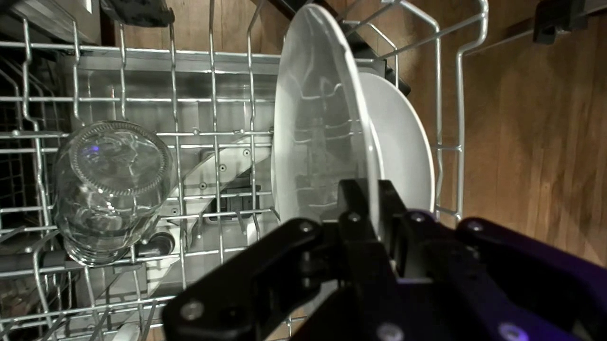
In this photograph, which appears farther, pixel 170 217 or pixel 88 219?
pixel 170 217

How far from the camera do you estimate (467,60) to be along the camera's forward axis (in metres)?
1.149

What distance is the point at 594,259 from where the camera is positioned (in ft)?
4.498

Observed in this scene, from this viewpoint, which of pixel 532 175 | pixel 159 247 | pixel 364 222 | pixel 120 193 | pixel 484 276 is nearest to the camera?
pixel 484 276

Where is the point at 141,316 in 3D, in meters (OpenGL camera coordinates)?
(-0.178, -0.158, -0.376)

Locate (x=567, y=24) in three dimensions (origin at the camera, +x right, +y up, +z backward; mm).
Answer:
(249, 140, -332)

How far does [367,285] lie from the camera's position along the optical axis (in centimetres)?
8.5

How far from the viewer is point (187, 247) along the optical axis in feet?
1.368

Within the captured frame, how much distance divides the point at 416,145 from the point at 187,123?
27.6 cm

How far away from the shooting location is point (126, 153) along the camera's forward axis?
0.814ft

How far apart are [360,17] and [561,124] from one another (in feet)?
2.779

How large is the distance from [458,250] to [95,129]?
0.243 metres

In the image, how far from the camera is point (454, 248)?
0.101m

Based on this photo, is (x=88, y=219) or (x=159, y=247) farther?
(x=159, y=247)

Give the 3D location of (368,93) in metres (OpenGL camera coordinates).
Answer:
(0.054, 0.067, -0.298)

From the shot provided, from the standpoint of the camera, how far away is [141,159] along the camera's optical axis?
0.252m

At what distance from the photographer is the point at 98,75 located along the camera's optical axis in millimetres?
553

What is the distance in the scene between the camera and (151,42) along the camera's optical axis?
2.873 ft

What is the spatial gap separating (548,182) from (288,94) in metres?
1.360

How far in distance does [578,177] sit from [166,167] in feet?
5.045

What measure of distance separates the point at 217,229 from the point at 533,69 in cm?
126.5

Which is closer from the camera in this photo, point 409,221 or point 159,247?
point 409,221

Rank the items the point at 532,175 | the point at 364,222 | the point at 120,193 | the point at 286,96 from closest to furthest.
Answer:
the point at 364,222, the point at 120,193, the point at 286,96, the point at 532,175
